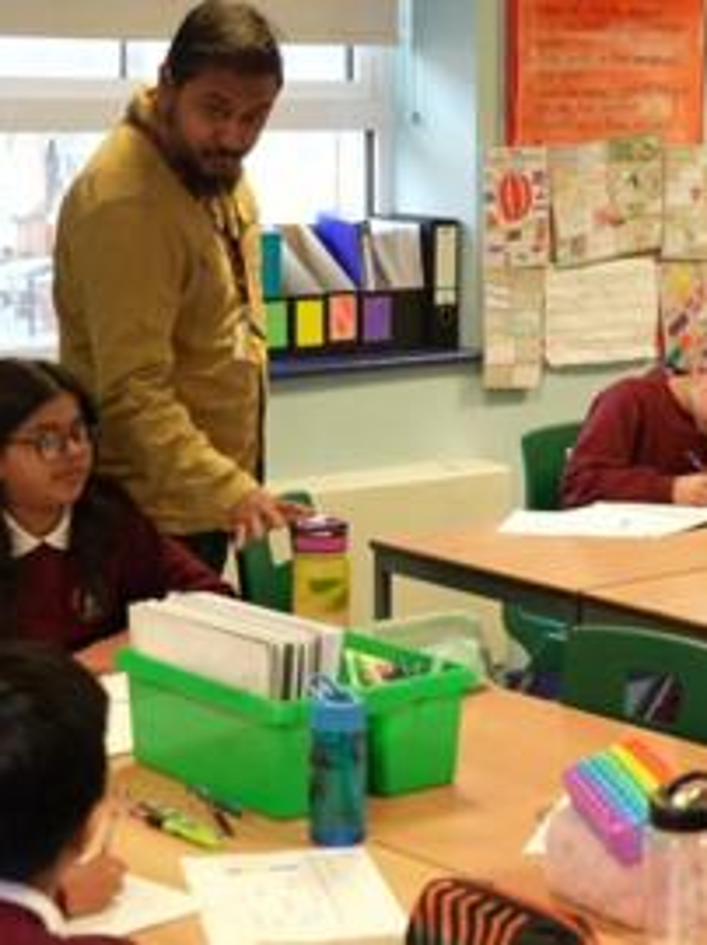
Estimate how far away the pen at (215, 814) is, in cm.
279.7
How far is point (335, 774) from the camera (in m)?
2.67
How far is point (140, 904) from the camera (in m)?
2.45
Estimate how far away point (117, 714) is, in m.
3.12
